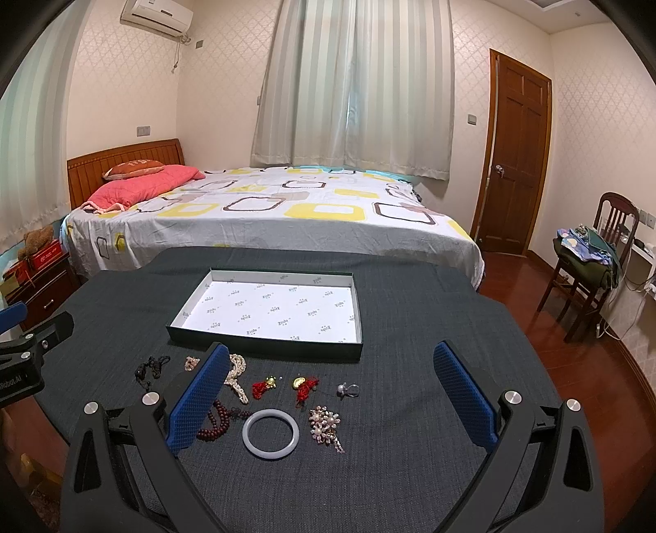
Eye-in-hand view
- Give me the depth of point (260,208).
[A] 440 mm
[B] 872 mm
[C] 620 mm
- [B] 872 mm
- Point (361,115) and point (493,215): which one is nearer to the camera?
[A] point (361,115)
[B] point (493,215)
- [A] point (361,115)
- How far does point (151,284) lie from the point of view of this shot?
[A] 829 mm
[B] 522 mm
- [B] 522 mm
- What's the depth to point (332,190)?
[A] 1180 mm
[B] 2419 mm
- [A] 1180 mm
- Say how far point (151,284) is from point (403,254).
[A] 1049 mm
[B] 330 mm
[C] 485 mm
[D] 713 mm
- [D] 713 mm
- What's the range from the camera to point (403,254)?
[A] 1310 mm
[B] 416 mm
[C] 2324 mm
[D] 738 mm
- [D] 738 mm
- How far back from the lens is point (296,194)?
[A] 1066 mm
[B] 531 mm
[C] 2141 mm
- [A] 1066 mm
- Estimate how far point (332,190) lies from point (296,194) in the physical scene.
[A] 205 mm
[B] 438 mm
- [A] 205 mm
